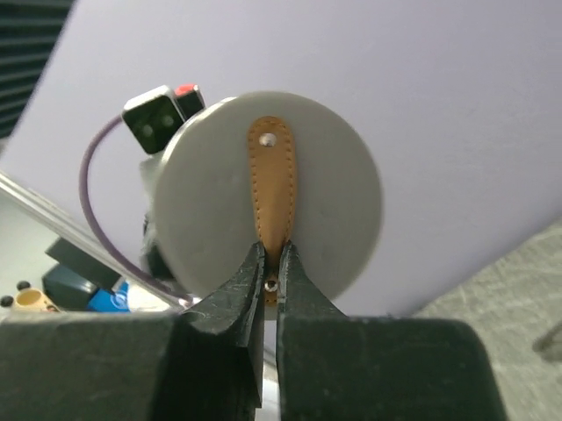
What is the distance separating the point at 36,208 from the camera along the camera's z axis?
72.9 centimetres

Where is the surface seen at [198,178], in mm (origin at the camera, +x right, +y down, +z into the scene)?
(-38, -13, 148)

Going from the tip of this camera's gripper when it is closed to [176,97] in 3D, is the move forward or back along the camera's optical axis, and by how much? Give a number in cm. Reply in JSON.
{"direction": "forward", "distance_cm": 12.1}

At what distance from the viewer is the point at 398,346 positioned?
0.032m

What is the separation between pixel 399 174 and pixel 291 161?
53.5cm

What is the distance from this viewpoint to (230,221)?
0.150m

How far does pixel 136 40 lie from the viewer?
572 mm

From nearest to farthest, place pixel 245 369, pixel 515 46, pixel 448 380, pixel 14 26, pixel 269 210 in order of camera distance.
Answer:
pixel 448 380 < pixel 245 369 < pixel 269 210 < pixel 515 46 < pixel 14 26

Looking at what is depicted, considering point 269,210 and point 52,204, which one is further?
point 52,204

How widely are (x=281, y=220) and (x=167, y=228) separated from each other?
2.08 inches

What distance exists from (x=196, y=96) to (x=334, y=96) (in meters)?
0.354

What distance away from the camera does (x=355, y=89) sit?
22.53 inches

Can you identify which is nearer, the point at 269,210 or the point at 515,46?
the point at 269,210

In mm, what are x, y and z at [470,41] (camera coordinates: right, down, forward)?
(279, -255, 522)

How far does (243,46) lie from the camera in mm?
559

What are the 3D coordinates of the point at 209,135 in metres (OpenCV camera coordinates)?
(-0.033, -0.031, 0.145)

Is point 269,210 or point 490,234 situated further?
point 490,234

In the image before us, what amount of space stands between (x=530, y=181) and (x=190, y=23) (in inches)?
25.42

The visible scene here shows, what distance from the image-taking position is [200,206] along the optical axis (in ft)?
0.492

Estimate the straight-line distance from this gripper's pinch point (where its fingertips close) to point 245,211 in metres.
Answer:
0.021

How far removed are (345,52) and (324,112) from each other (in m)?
0.458

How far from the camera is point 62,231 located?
73.8 cm

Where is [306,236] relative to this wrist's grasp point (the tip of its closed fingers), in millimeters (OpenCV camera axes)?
(14, -7, 0)

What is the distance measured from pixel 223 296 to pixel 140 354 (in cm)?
5.7

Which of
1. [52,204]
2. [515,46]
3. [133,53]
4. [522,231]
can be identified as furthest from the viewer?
[52,204]

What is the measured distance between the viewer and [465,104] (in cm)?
56.5

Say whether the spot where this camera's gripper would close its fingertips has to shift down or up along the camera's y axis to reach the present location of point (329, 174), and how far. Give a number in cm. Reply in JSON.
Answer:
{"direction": "up", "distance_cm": 3.3}
